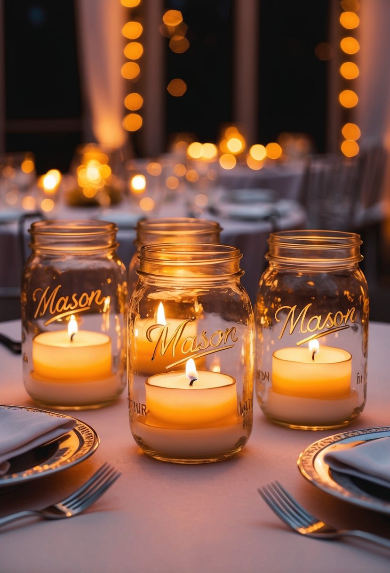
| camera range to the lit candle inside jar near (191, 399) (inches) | 28.1 |
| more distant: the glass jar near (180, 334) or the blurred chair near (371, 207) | blurred chair |
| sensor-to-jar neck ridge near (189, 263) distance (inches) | 28.2 |
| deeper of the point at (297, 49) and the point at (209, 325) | point at (297, 49) |
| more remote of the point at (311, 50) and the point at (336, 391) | point at (311, 50) |
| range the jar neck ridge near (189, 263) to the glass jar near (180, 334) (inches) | 1.9 |
